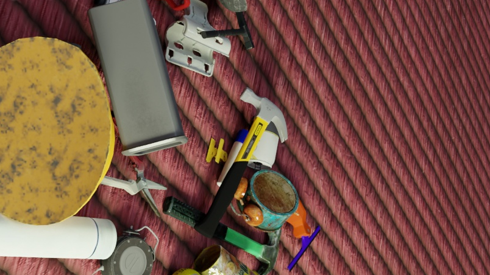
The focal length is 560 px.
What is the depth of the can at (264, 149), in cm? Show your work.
Endpoints: (274, 124), (253, 169)
Physical span ≈ 10.7 cm
Apparent span = √((274 − 253)² + (169 − 124)²) = 50 px
Distance from the camera = focal length × physical span / apparent span = 560 × 10.7 / 50 = 119.8 cm
